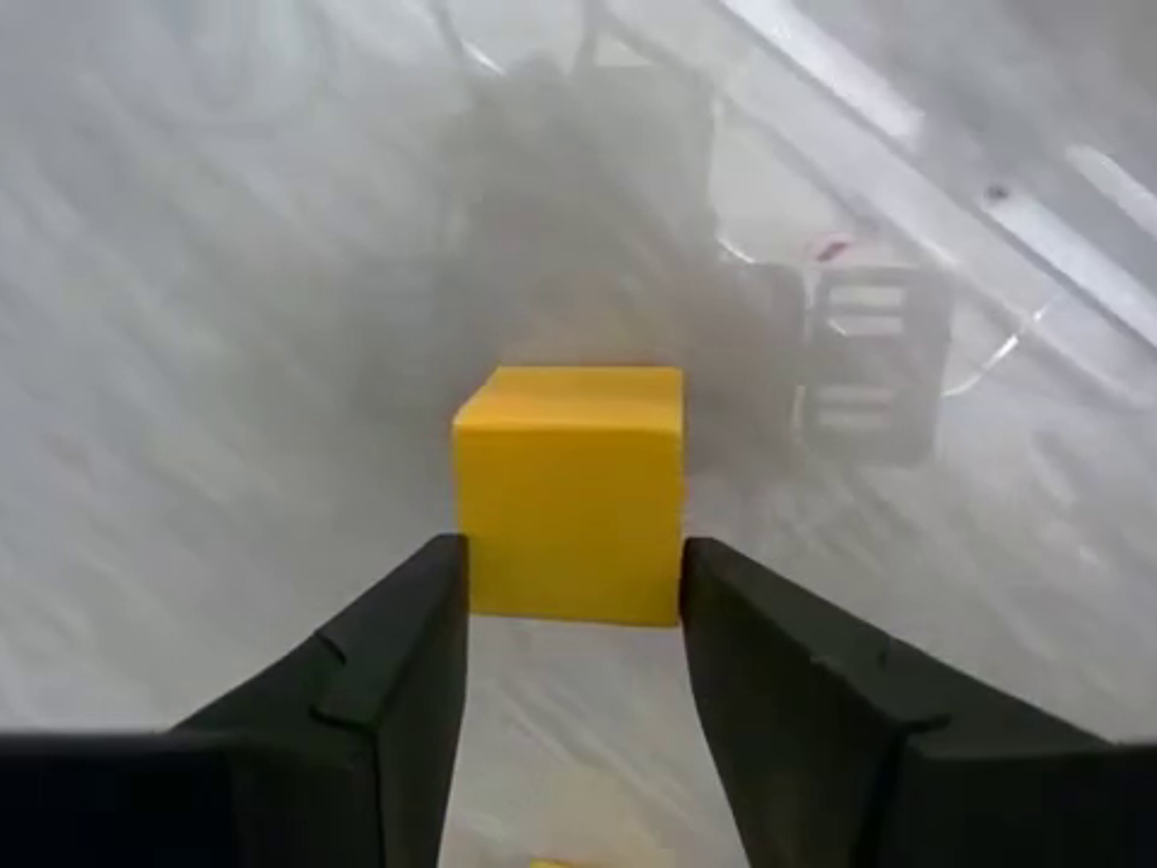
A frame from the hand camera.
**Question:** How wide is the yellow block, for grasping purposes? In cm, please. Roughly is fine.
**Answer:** 3 cm

